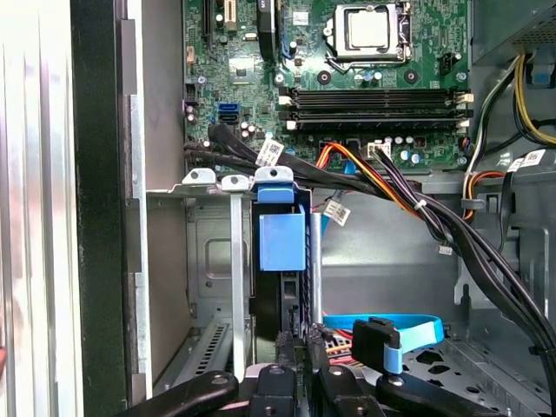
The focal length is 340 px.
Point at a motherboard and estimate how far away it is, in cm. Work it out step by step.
Pixel: (304, 74)
Edge pixels: (185, 84), (466, 84)
Size in the image = 466 − 185 = 281 px
Real size ≈ 24.2 cm
Distance from the camera = focal length × real size / size in the image = 340 × 24.2 / 281 = 29.3 cm
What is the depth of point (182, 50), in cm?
29.6
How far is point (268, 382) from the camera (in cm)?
10.3
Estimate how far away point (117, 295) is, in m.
0.14
